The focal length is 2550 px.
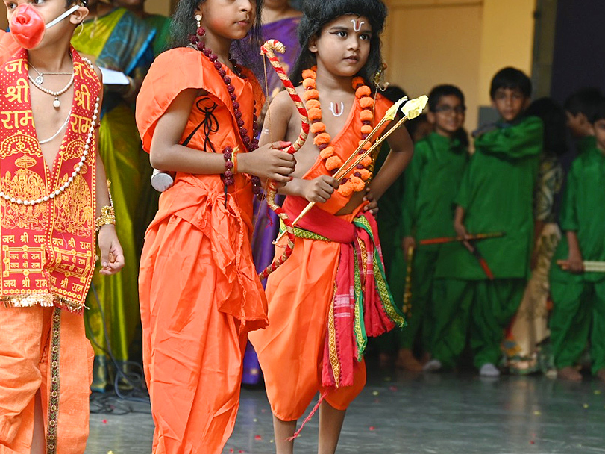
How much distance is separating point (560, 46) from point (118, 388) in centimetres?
826

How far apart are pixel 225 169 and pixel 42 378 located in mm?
806

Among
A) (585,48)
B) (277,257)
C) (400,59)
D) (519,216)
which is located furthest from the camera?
(400,59)

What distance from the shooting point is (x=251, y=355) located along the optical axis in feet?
41.3

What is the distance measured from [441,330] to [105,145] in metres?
5.05

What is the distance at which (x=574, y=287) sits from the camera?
16.2 meters

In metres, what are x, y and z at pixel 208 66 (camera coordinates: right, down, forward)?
(-0.26, -0.44, 7.04)

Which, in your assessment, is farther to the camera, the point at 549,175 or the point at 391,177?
the point at 549,175

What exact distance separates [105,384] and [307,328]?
12.8 ft

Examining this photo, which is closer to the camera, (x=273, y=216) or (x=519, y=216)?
(x=273, y=216)

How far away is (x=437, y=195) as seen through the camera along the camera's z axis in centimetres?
1641

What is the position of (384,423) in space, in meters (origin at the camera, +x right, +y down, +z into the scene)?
(0.35, 0.85, 11.03)

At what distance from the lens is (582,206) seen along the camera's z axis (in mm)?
16194

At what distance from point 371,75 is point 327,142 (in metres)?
0.40

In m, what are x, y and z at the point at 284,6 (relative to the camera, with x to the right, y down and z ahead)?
(-0.09, -1.05, 12.19)

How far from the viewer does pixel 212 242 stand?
22.7ft

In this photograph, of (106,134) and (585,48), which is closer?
(106,134)

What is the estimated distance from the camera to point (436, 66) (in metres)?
22.9

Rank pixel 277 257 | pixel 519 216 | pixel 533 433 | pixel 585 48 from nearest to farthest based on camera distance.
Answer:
pixel 277 257 → pixel 533 433 → pixel 519 216 → pixel 585 48

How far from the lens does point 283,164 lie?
6.78 meters

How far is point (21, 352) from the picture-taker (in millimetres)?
6315

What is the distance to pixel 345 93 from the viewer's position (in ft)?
26.1

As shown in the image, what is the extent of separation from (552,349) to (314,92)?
8941mm
